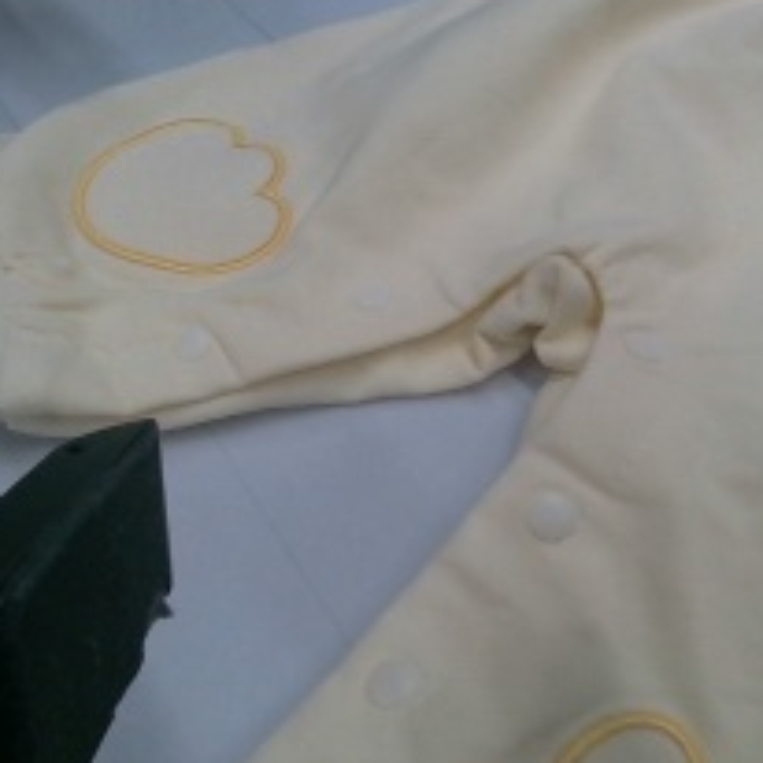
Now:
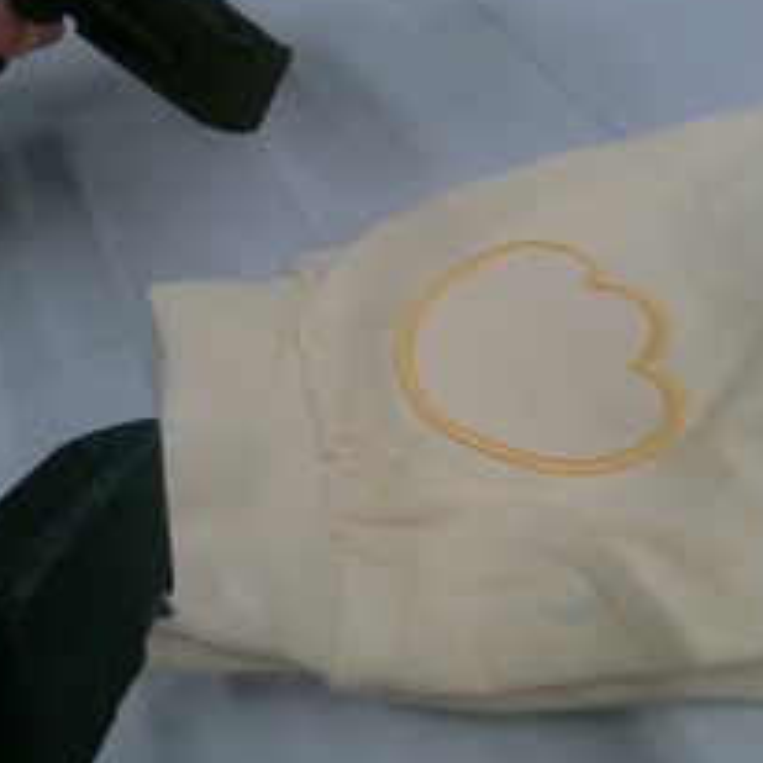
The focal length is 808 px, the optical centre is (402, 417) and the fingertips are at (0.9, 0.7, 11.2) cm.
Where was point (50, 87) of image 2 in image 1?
out of view
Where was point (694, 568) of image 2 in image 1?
[281, 311]
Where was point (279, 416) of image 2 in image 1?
out of view
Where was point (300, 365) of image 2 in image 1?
out of view
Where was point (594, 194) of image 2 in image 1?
[244, 82]
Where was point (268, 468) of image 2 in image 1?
out of view
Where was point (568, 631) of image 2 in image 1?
[190, 366]
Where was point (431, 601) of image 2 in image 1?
[86, 356]
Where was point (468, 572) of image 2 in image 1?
[118, 336]
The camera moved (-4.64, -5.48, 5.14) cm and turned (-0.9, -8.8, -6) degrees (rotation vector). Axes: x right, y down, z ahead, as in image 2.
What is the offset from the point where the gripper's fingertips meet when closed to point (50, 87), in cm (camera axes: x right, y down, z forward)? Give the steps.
Match in image 1: out of view, so can't triangulate
Depth ~ 29.5 cm
Right of the camera ~ -13.0 cm
Down from the camera ~ -12.2 cm
From the fingertips = (right, down, depth) - fingertips = (-13.0, -12.2, 29.5) - (0.9, 0.7, 11.2) = (-13.9, -12.9, 18.3) cm
Between the fingers? no
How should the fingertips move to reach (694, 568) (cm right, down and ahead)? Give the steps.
Match in image 1: (281, 311)
Lens distortion: small
Corrected for the turn = (281, 311) rotated by (0.9, 8.8, 6) degrees = (418, 294)
Shift in x = 418 - 694 = -276 px
Pixels from centre = 418 - 402 = 16 px
Depth = (focal length * move right - pixels from centre * move ahead) / shift = (808 * (-4.64) - 16 * 5.14) / (-276) = (-3749.12 - 82.24) / (-276) = -3831.36 / (-276) = 13.9 cm
Right of the camera = (x - centre x) * depth / focal length = (694 - 402) * 13.9 / 808 = 5.0 cm
Down from the camera = (y - centre y) * depth / focal length = (568 - 417) * 13.9 / 808 = 2.6 cm
From the fingertips = (right, down, depth) - fingertips = (5.0, 2.6, 13.9) - (0.9, 0.7, 11.2) = (4.1, 1.9, 2.7) cm
Between the fingers? no
